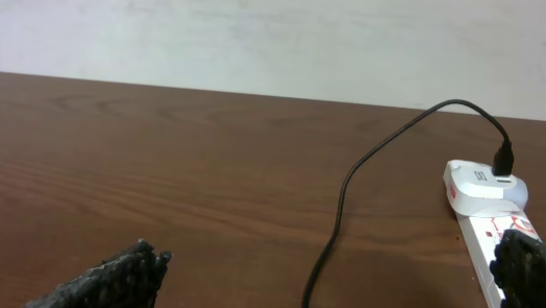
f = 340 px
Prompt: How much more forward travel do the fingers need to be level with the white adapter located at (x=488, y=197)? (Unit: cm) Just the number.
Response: 19.5

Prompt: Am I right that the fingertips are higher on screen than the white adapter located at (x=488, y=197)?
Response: no

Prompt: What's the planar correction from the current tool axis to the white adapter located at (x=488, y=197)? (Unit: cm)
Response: right by 15.8, then down by 10.3

